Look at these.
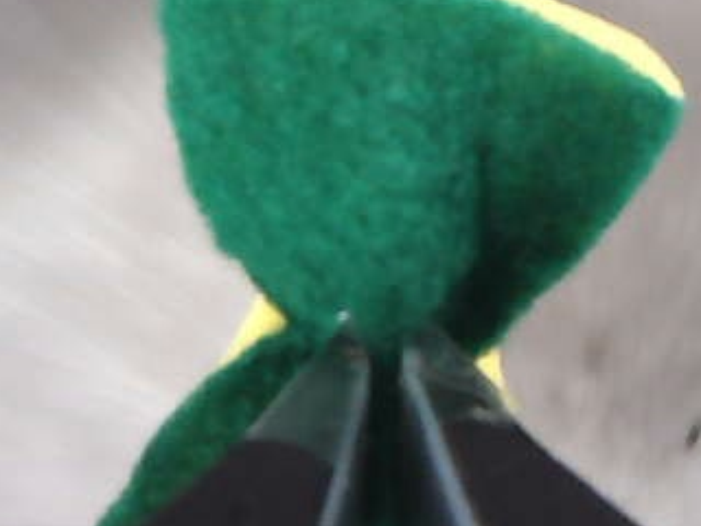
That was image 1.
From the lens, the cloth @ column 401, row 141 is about 13 cm away.
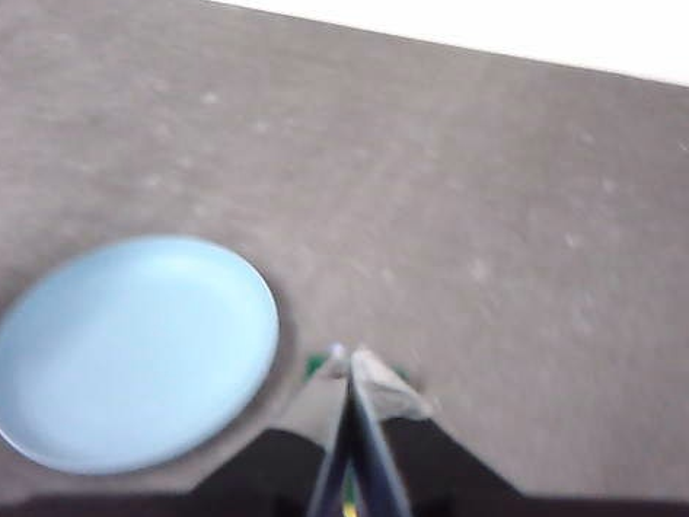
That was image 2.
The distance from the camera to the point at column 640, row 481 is 41 cm.
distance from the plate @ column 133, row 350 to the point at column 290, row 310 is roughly 12 cm
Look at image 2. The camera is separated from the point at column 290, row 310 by 51 cm.
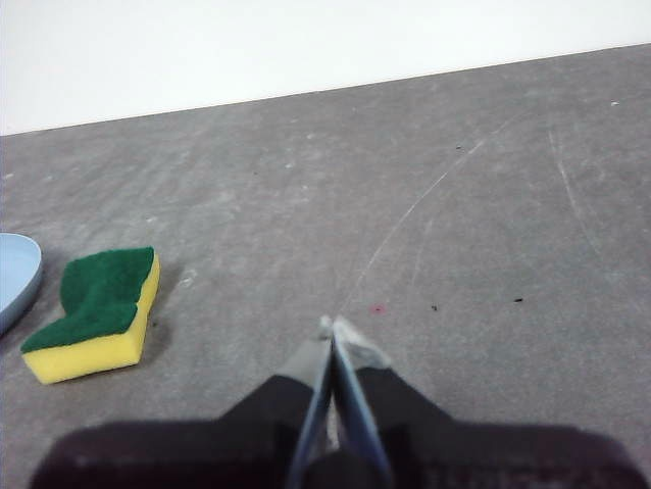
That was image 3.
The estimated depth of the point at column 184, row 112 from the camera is 77 cm.
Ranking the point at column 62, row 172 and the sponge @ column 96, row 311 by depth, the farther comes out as the point at column 62, row 172.
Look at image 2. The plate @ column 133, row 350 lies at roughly 48 cm from the camera.
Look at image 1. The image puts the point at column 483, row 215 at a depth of 14 cm.
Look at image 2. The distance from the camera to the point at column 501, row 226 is 57 cm.
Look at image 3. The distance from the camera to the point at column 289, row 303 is 33 cm.
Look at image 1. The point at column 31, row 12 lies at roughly 22 cm from the camera.
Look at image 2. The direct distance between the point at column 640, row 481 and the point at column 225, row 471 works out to 40 cm.
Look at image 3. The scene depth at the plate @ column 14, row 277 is 40 cm.
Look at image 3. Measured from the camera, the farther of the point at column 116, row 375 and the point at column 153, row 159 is the point at column 153, row 159.
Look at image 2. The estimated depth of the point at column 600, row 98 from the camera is 69 cm.
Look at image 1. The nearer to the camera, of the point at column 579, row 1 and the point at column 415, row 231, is the point at column 415, row 231.
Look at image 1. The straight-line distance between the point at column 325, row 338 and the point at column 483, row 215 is 3 cm.
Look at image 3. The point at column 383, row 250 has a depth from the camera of 36 cm.
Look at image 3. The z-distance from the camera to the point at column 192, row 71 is 75 cm.
